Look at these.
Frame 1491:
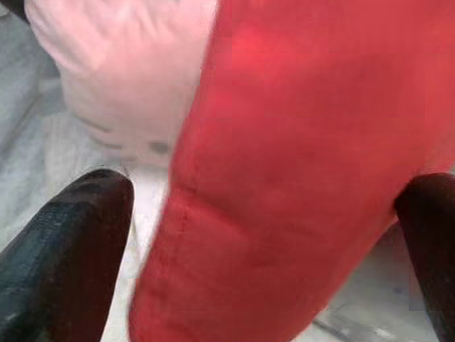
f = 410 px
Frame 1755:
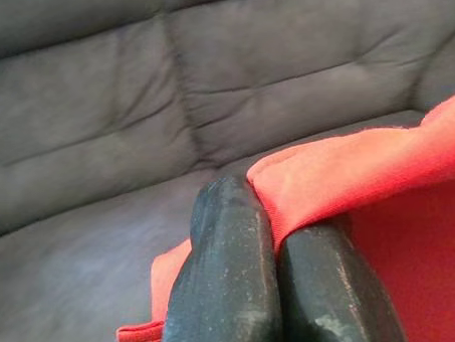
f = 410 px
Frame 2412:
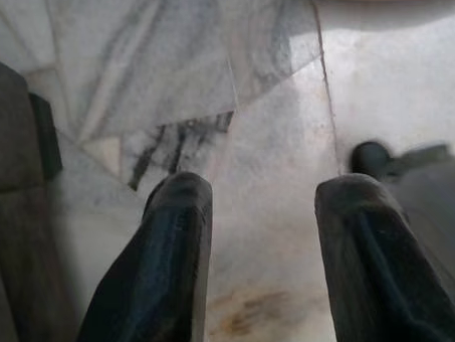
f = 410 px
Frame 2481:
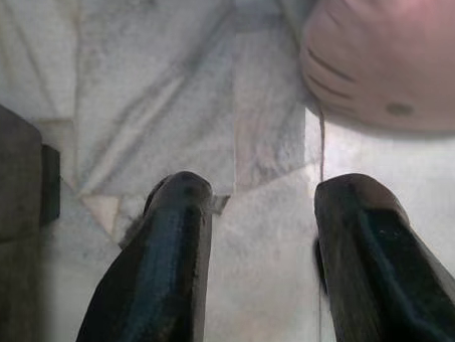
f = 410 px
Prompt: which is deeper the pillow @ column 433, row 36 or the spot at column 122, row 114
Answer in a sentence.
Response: The spot at column 122, row 114 is further.

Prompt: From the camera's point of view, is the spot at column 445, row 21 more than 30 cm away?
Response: yes

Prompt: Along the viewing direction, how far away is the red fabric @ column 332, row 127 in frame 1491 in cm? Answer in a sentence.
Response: I'd estimate 7.7 cm.

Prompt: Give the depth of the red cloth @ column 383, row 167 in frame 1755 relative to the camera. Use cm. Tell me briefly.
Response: Maybe 6.8 cm.

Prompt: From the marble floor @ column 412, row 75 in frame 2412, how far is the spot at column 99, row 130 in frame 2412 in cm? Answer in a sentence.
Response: I get 49.6 cm.

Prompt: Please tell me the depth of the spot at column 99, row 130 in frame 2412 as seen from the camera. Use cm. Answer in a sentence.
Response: The camera is 67.4 cm from the spot at column 99, row 130 in frame 2412.

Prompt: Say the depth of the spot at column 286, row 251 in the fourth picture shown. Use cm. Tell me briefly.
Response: Approximately 64.4 cm.

